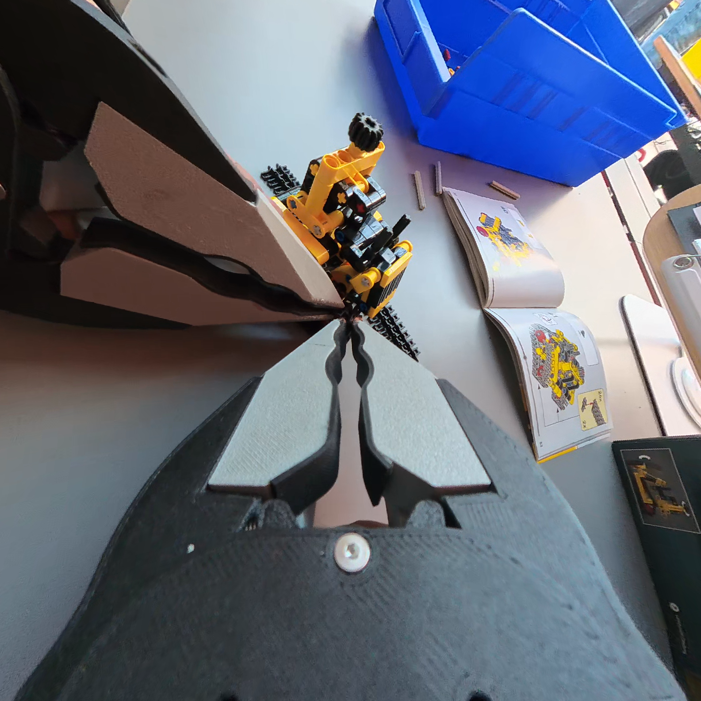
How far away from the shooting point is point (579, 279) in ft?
1.05

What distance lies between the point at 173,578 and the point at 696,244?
15.90 inches

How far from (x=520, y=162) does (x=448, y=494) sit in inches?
15.34

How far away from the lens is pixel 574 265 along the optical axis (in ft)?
1.06

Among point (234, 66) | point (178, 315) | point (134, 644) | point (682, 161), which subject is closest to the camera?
point (134, 644)

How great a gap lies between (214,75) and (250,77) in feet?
0.09

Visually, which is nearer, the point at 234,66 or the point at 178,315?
the point at 178,315

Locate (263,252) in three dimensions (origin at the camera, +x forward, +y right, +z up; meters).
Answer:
(0.107, -0.032, 0.036)

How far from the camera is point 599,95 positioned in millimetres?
258

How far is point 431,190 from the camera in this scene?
26.2 cm

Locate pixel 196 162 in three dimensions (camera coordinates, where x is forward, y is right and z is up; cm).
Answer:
(8.3, -4.3, 5.3)

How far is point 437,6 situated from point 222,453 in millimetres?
503

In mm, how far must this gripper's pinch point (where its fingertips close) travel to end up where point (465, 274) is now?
139

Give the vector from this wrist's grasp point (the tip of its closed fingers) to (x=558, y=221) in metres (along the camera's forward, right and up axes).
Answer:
(0.192, 0.244, 0.137)

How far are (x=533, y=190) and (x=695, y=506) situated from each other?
0.33 meters

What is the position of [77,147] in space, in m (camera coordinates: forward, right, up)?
(0.087, -0.080, 0.060)

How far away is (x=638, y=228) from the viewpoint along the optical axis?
44.3cm

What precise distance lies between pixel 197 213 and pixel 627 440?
32.9cm

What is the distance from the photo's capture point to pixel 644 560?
0.21 m

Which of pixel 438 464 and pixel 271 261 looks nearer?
pixel 438 464

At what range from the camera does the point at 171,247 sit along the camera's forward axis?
108mm

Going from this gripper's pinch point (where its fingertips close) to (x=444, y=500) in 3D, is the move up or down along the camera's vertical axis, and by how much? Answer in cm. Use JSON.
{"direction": "down", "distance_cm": 4.6}

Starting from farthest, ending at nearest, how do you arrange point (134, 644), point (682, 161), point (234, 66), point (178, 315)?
point (682, 161) → point (234, 66) → point (178, 315) → point (134, 644)

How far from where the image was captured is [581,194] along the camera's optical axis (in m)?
0.40

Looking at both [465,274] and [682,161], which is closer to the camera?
[465,274]

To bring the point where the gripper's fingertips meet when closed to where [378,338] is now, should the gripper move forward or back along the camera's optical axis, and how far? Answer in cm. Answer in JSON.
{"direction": "back", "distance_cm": 3.6}

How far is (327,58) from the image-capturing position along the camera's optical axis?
0.861 feet
